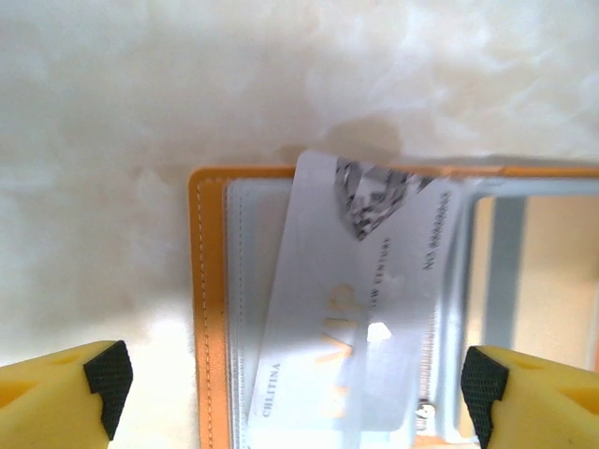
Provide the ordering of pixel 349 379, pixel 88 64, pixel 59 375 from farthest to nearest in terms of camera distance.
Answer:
pixel 349 379, pixel 88 64, pixel 59 375

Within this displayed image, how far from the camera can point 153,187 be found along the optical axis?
4.25 inches

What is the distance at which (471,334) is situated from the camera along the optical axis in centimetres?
12.4

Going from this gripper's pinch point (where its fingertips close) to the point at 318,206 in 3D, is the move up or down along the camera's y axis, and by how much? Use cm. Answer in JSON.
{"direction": "up", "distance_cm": 4.1}

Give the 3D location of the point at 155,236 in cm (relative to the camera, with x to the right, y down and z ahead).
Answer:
(-4.1, 0.3, 11.1)

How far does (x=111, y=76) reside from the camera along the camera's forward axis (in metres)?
0.101

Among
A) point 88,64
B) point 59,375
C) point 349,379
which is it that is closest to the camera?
point 59,375

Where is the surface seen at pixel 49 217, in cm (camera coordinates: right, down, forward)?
(-7.0, -0.3, 10.4)

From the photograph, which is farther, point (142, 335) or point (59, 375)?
point (142, 335)

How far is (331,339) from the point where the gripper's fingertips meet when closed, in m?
0.026

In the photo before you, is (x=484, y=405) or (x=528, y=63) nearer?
(x=484, y=405)

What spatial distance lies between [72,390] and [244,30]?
0.100 metres

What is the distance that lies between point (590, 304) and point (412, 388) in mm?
75

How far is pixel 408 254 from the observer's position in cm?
11.5

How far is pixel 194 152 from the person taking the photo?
0.108 m

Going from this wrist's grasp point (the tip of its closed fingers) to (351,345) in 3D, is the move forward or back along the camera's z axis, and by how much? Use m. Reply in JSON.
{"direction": "forward", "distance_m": 0.024}

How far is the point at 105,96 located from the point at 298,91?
0.055 m

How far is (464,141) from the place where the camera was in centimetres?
12.3

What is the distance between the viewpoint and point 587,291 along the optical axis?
13.5 cm

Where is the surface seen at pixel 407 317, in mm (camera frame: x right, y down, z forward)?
(37, 29, 118)

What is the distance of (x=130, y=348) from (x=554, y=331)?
147mm

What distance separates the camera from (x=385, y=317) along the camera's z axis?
11.7 cm

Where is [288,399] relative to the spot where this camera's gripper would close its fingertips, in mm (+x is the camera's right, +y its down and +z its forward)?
(-2, 22, 26)

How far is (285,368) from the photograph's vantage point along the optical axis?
11.8cm

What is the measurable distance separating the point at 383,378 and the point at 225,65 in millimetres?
110

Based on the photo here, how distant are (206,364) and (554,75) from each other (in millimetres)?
152

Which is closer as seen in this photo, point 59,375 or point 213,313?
point 59,375
